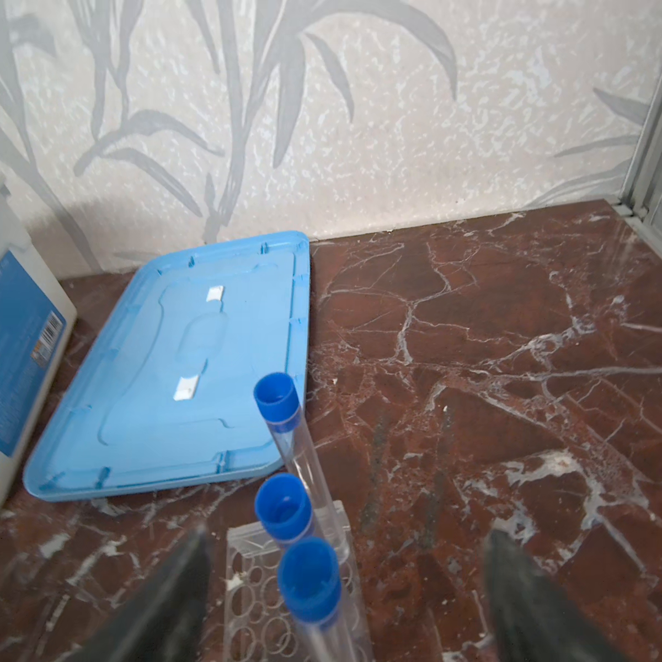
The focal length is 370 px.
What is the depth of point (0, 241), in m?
0.39
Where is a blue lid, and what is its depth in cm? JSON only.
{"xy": [309, 573], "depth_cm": 9.5}
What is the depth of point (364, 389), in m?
0.34
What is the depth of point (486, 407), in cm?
30.5
